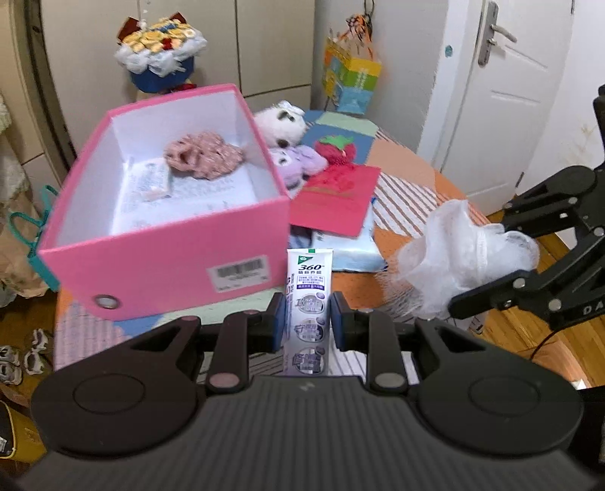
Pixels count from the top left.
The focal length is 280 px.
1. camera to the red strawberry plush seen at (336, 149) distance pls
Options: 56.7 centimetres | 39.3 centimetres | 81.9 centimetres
39.3 centimetres
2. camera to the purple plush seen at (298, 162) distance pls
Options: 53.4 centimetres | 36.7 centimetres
36.7 centimetres
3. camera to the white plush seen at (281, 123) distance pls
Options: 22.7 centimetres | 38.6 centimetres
38.6 centimetres
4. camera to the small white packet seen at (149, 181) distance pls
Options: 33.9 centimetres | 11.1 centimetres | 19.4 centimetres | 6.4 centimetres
33.9 centimetres
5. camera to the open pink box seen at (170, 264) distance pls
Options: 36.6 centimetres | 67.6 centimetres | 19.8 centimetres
19.8 centimetres
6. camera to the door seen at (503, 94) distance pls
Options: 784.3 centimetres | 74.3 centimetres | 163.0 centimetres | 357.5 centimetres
74.3 centimetres
